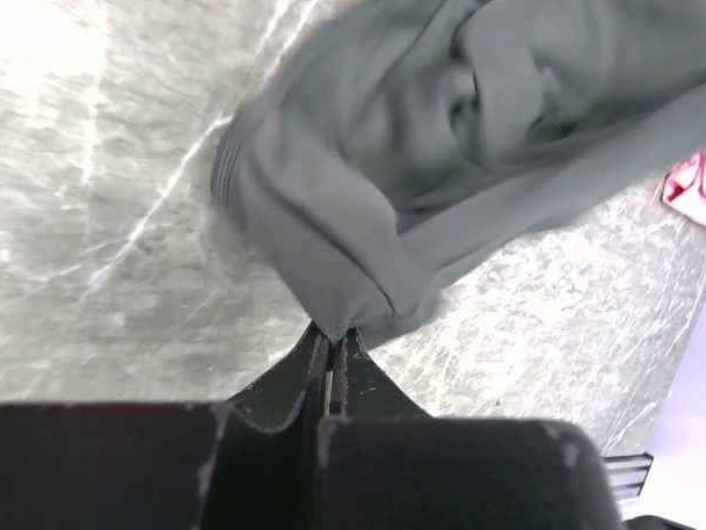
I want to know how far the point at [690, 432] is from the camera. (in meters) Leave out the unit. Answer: 0.687
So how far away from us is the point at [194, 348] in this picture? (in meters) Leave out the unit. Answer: 0.266
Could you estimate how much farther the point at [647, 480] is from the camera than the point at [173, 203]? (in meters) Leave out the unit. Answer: 0.480
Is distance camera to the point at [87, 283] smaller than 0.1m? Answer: no
